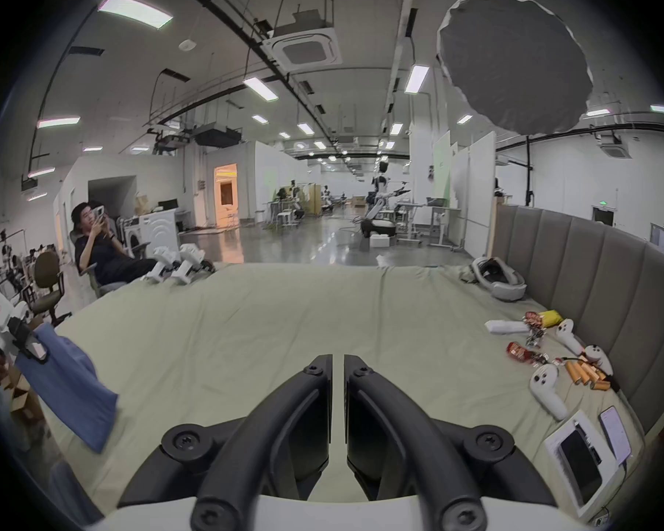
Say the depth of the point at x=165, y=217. Close to 2.10 m.
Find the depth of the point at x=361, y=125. 6.56 m from the camera.
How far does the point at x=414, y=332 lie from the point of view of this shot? Somewhere near 0.49 m.
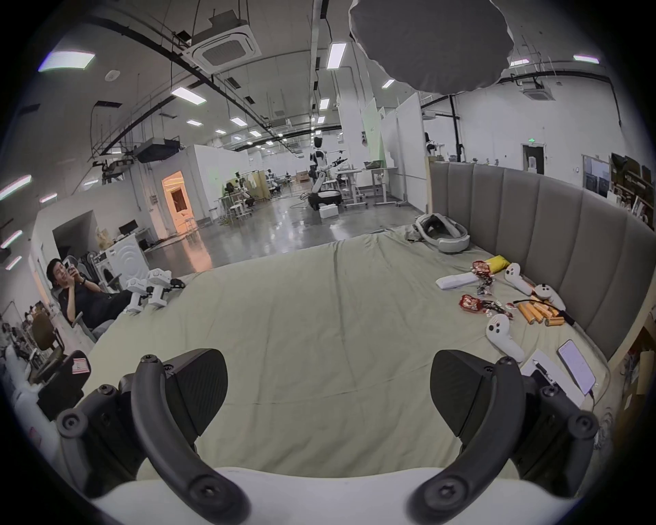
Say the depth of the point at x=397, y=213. Close to 3.01 m.
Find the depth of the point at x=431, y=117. 6.11 m from the camera.
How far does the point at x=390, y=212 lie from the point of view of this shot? Somewhere near 3.14 m.
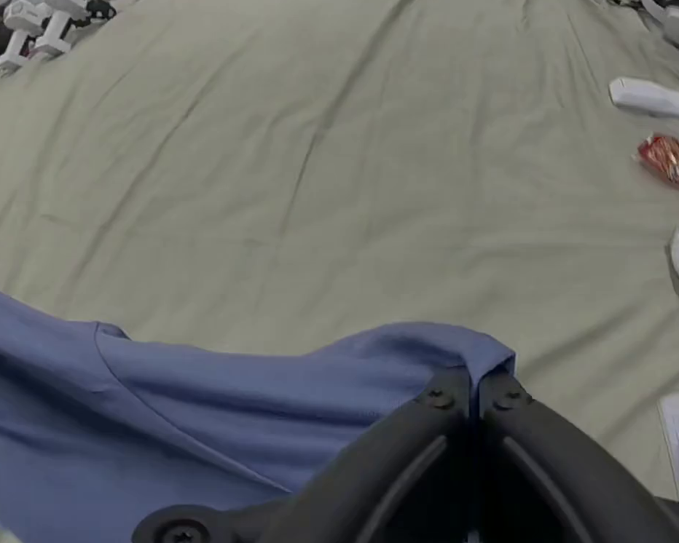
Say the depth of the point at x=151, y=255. Close to 0.37 m.
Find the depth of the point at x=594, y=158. 0.33 m from the camera.
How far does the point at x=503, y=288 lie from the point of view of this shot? Somewhere near 0.29 m.
